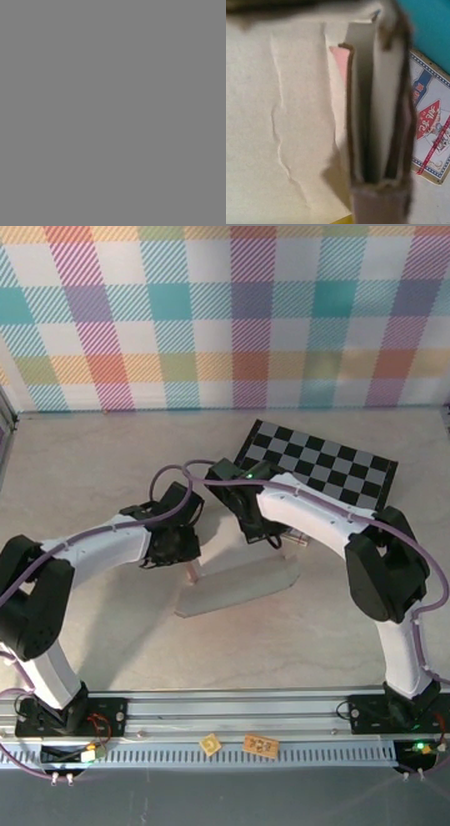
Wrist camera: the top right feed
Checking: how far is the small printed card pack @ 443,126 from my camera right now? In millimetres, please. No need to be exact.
Roughly 165 mm.

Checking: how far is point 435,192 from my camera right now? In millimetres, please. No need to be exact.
Roughly 190 mm.

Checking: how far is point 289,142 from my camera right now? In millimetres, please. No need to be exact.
Roughly 162 mm.

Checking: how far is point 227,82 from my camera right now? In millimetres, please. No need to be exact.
Roughly 151 mm.

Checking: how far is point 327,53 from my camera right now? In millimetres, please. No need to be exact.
Roughly 161 mm.

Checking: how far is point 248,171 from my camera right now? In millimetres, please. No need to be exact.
Roughly 157 mm.

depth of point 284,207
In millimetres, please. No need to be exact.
Roughly 164 mm.

